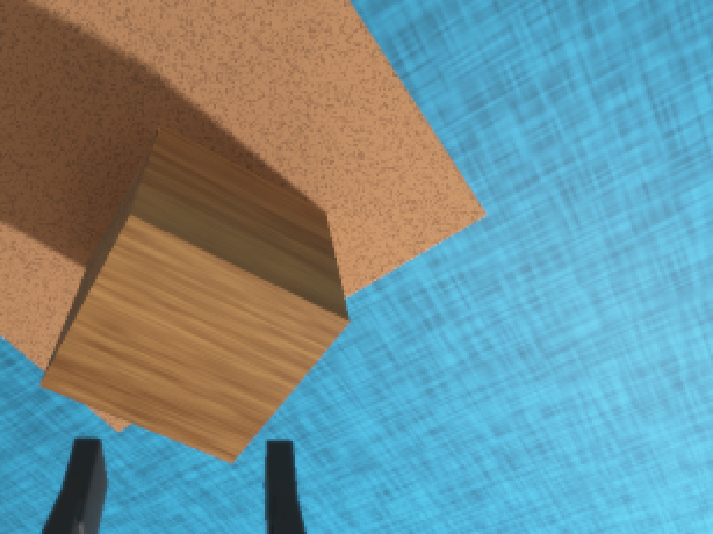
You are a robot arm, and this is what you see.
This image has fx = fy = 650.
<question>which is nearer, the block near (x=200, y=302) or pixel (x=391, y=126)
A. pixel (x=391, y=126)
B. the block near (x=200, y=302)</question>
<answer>B</answer>
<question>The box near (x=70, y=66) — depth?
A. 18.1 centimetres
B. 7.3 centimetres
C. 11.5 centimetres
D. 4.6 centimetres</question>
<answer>A</answer>
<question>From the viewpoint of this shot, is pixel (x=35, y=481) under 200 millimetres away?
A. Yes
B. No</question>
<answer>B</answer>
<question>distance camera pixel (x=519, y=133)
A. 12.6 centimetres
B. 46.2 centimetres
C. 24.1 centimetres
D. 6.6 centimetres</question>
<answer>C</answer>
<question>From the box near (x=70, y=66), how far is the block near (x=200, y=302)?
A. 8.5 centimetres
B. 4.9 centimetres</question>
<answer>A</answer>
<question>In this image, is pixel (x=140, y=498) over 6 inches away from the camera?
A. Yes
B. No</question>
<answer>A</answer>
